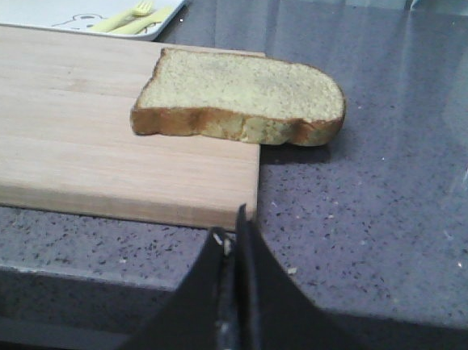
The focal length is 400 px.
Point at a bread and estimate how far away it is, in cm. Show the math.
Location: (253, 99)
Opposite edges: (142, 90), (344, 106)
Size in pixels = √((344 - 142)² + (106 - 90)²) = 203 px
Real size ≈ 14.1 cm
Depth = focal length × real size / size in pixels = 400 × 14.1 / 203 = 27.8 cm
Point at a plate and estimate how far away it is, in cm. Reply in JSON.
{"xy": [65, 3], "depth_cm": 56.3}
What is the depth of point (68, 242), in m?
0.193
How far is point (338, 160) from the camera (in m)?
0.277
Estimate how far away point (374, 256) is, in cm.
20.1
